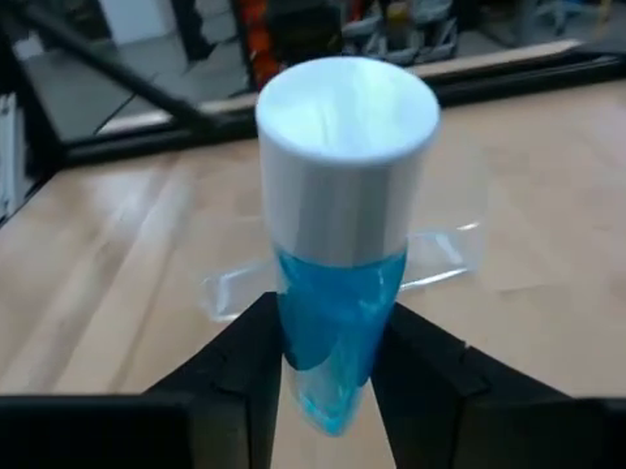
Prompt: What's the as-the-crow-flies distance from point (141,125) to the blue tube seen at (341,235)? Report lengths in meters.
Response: 0.589 m

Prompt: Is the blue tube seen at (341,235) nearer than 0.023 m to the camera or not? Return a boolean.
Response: false

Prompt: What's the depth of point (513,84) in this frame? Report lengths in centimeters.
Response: 50.5 cm

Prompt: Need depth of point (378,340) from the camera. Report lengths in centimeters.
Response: 8.8 cm

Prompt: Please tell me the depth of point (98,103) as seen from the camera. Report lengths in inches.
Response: 144.4 in

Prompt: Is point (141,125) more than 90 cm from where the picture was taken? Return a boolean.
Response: false

